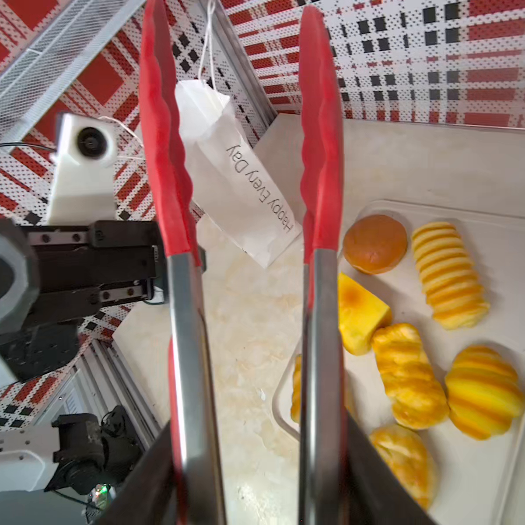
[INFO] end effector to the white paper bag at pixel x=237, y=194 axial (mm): 395
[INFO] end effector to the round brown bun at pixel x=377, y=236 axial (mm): 357
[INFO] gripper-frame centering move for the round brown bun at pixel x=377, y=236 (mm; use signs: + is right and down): 182, 85
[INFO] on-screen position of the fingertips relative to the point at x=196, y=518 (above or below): above
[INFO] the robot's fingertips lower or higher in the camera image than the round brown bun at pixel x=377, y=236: lower
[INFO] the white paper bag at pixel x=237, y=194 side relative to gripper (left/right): left
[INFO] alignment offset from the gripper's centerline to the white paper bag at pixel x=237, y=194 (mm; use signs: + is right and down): -33, 35
